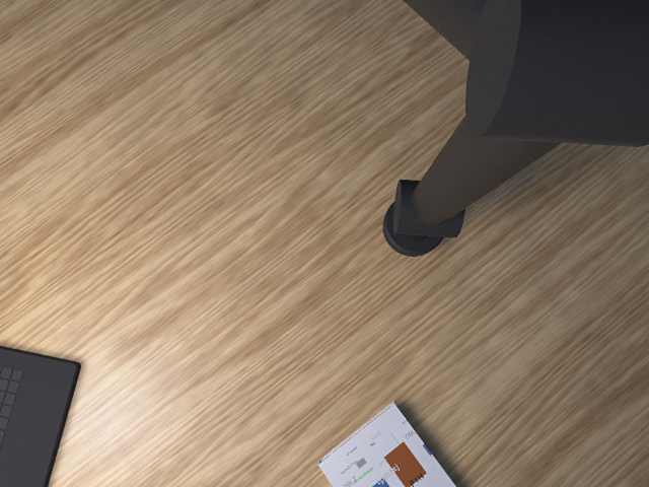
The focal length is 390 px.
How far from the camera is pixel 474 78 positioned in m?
0.223

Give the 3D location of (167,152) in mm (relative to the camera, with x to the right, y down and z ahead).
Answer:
(-287, -166, 720)

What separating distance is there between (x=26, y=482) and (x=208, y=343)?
13.70 inches

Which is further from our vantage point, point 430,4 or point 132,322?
point 132,322

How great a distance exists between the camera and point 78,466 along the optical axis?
24.85 inches

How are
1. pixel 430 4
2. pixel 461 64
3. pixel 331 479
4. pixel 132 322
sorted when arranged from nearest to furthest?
pixel 430 4 → pixel 331 479 → pixel 132 322 → pixel 461 64

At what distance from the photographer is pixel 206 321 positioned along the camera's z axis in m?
0.662

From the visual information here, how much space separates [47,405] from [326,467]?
0.461m

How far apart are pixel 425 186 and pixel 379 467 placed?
1.429 feet

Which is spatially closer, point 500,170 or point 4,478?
point 500,170

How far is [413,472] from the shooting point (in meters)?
0.590

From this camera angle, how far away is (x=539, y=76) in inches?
6.62

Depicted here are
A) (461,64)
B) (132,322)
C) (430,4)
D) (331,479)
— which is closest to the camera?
(430,4)

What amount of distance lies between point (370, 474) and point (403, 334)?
0.702 ft

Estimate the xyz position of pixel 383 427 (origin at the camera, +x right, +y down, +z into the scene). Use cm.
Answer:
(9.1, 28.2, 60.3)

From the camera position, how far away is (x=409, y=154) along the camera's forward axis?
697 mm

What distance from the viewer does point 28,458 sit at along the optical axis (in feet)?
2.052

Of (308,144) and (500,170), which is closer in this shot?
(500,170)

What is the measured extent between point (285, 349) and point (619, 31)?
1.912 feet

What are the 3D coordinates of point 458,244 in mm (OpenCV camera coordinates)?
(227, 1, 664)

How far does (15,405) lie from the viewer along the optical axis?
2.103 feet

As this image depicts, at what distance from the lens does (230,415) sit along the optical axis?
0.633 m

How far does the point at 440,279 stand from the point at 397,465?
0.294 metres
